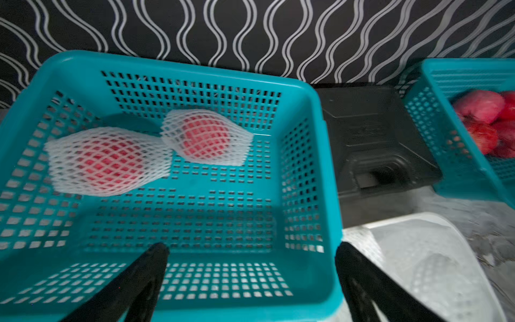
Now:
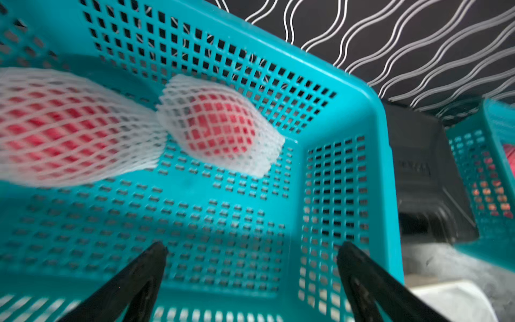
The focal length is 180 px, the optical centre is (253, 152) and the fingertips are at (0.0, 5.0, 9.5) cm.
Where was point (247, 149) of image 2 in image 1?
[224, 147]
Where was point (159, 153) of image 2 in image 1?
[169, 165]
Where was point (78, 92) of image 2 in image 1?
[115, 135]
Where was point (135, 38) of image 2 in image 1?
[142, 95]
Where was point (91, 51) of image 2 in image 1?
[117, 110]
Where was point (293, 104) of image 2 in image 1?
[256, 108]
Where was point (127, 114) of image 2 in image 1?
[144, 142]
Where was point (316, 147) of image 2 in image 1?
[284, 135]
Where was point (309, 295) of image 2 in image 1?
[291, 243]
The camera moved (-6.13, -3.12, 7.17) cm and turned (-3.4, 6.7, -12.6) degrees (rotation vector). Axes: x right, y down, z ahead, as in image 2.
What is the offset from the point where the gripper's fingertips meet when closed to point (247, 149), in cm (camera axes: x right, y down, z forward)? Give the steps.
Same point in image 1: (224, 147)
Lens distortion: small
With the camera's turn undone = (224, 147) rotated by (3.4, -6.7, 12.6) degrees = (205, 127)
Disparity in x = 205 - 247 = -42 px
Pixels from centre = 205 - 253 = -48 px
Depth = (focal length * move right - pixels from centre * move ahead) / disparity = (180 * (-6.13) - (-48) * 7.17) / (-42) = (-1103.4 - (-344.16)) / (-42) = -759.24 / (-42) = 18.1 cm
Right of the camera = (x - centre x) * depth / focal length = (247 - 253) * 18.1 / 180 = -0.6 cm
Down from the camera = (y - centre y) * depth / focal length = (149 - 152) * 18.1 / 180 = -0.3 cm
From the fingertips = (right, down, depth) - fingertips = (-0.6, -0.3, 18.1) - (0.0, 5.0, 9.5) = (-0.6, -5.3, 8.6) cm
Between the fingers? no
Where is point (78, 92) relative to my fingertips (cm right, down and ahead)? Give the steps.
Same point in image 1: (115, 135)
Lens distortion: small
With the camera's turn undone = (115, 135) rotated by (3.4, -6.7, 12.6) degrees = (86, 86)
Disparity in x = 86 - 78 = 8 px, too small to triangulate
Estimated depth: about 13.6 cm
Right of the camera: about -13.2 cm
Down from the camera: about -4.3 cm
From the fingertips = (right, down, depth) - fingertips = (-13.2, -4.3, 13.6) - (0.0, 5.0, 9.5) = (-13.2, -9.3, 4.1) cm
Between the fingers? no
